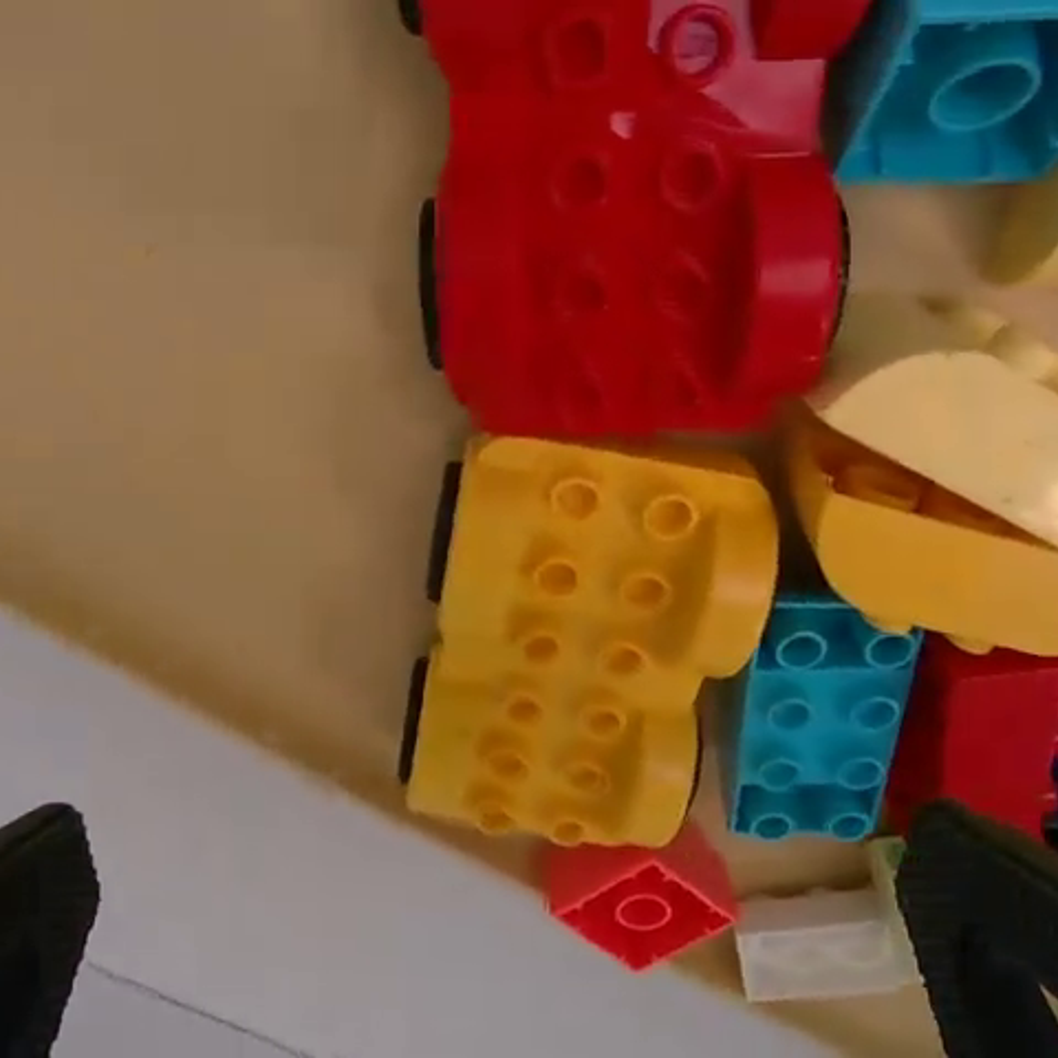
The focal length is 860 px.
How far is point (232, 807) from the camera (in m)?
0.235
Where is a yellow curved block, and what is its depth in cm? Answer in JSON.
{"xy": [984, 563], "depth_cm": 14.3}
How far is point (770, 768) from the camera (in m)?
0.180
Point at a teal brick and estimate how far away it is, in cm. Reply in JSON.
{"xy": [825, 726], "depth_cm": 17.4}
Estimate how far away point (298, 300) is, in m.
0.158
